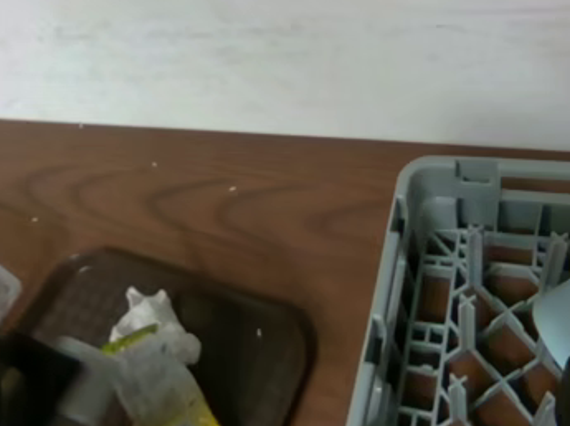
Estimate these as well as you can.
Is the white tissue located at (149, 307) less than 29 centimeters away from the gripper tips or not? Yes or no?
No.
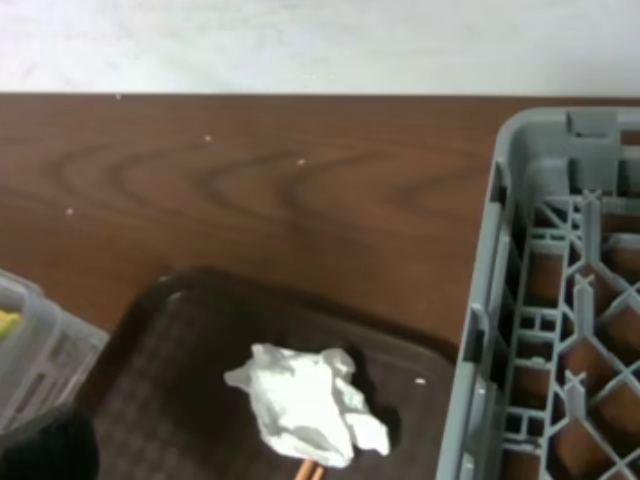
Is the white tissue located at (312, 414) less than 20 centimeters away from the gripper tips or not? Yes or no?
No.
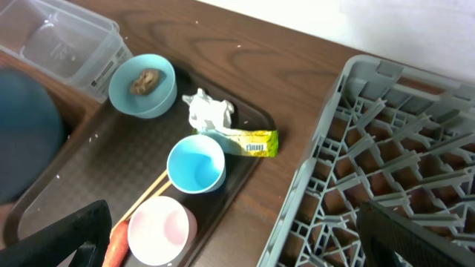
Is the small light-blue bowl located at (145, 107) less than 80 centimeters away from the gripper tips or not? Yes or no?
Yes.
